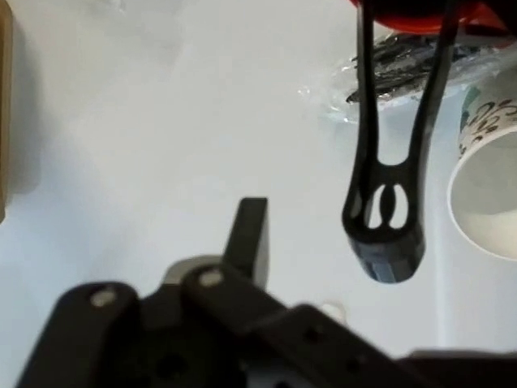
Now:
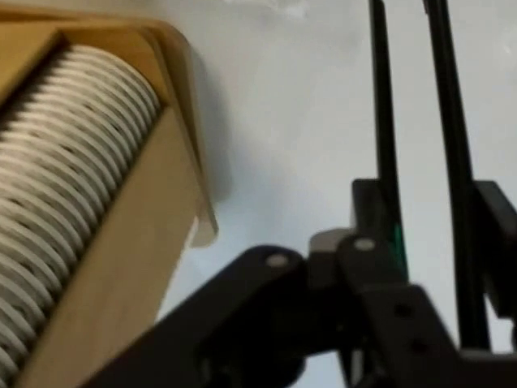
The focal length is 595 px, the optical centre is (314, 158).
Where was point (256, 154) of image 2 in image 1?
[63, 147]
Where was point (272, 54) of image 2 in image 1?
[93, 45]
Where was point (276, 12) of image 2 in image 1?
[100, 1]
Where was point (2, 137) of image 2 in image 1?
out of view
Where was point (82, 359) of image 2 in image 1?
out of view
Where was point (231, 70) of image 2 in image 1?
[51, 51]
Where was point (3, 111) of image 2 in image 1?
out of view
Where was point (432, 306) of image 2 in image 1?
on the gripper
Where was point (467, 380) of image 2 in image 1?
on the gripper
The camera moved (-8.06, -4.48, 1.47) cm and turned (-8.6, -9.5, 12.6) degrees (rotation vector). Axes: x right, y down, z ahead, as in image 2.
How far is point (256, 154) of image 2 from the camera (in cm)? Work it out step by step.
Match in image 1: (63, 147)
Lens distortion: small
Without the rotation = (63, 147) rotated by (8.6, 9.5, -12.6) degrees = (164, 103)
Parallax in x = 164 - 256 = -92 px
Pixels from centre = 164 - 314 = -150 px
Depth = (focal length × move right - pixels from centre × move ahead) / parallax = (595 × (-8.06) - (-150) × 1.47) / (-92) = (-4795.7 - (-220.5)) / (-92) = -4575.2 / (-92) = 49.7 cm
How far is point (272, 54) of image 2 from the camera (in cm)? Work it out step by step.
Match in image 1: (93, 45)
Lens distortion: small
Without the rotation = (93, 45) rotated by (8.6, 9.5, -12.6) degrees = (165, -2)
Parallax in x = 165 - 272 = -107 px
Pixels from centre = 165 - 314 = -149 px
Depth = (focal length × move right - pixels from centre × move ahead) / parallax = (595 × (-8.06) - (-149) × 1.47) / (-107) = (-4795.7 - (-219.03)) / (-107) = -4576.67 / (-107) = 42.8 cm
